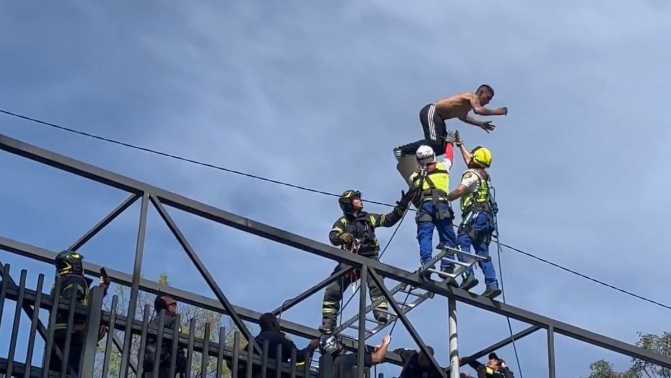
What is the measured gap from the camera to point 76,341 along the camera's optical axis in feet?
33.8

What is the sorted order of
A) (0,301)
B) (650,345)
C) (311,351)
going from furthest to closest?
(650,345), (311,351), (0,301)

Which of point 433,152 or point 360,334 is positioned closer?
point 360,334

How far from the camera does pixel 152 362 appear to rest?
1069 centimetres

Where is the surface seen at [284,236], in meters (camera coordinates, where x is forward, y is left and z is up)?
(11.59, 0.52, -0.49)

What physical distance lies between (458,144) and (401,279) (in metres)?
3.14

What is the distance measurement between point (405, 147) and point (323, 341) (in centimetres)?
327

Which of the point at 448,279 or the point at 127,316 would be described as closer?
the point at 127,316

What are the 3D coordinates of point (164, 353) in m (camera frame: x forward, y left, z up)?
(10.78, 1.65, -1.58)

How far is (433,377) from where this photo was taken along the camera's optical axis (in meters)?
12.7

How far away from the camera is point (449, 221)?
13.4 m

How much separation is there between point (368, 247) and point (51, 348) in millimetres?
5535

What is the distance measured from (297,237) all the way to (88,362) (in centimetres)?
266

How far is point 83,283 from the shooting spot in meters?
10.8

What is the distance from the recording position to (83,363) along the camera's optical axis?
10.0 metres

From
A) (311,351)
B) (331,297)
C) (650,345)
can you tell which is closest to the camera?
(311,351)

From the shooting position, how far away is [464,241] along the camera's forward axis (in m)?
13.8

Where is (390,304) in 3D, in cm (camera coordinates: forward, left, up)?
(1227, -60, -126)

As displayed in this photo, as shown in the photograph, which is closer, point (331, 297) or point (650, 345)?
point (331, 297)

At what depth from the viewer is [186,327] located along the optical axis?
2583cm

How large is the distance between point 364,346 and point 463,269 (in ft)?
5.21

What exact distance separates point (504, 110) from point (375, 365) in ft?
14.7

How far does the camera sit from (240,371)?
1112cm
